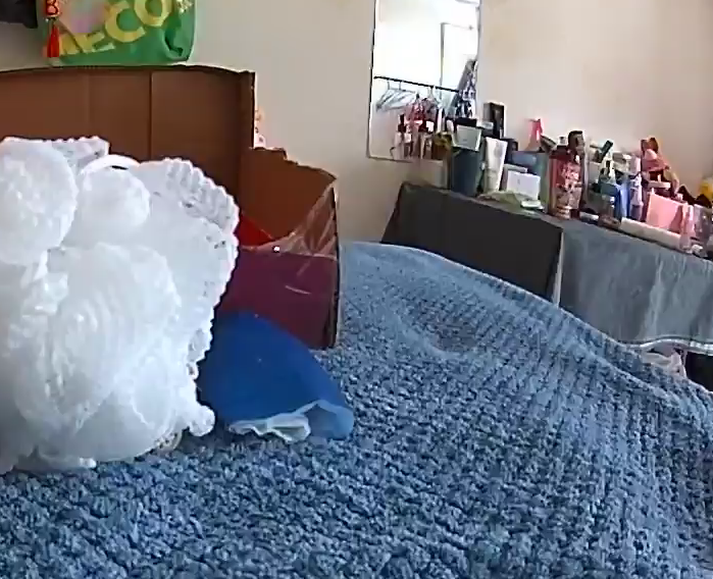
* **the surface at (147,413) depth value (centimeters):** 13.6
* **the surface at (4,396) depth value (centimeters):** 12.0
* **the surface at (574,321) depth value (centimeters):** 39.9
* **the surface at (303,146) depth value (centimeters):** 151.3
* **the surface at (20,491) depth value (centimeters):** 12.9
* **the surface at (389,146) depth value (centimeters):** 158.7
